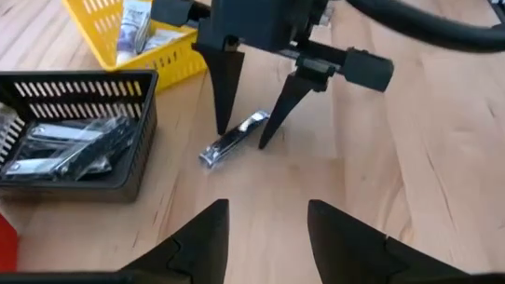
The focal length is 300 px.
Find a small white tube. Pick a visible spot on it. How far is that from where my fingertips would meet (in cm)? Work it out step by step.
Where the fingertips would meet: pixel (270, 215), depth ≈ 11.0 cm
Small white tube: pixel (135, 21), depth ≈ 33.1 cm
Forward = object depth − fingertip depth = 33.1 − 11.0 = 22.1 cm
Right of the fingertips ≈ -12.9 cm
Down from the fingertips ≈ -17.5 cm
Total distance = √(forward² + right² + down²) = √(22.1² + (-12.9)² + (-17.5)²) = 31.0 cm
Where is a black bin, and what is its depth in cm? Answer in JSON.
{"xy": [50, 96], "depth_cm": 26.9}
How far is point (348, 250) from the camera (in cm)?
7.4
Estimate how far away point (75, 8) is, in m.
0.323
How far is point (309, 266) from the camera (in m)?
0.208
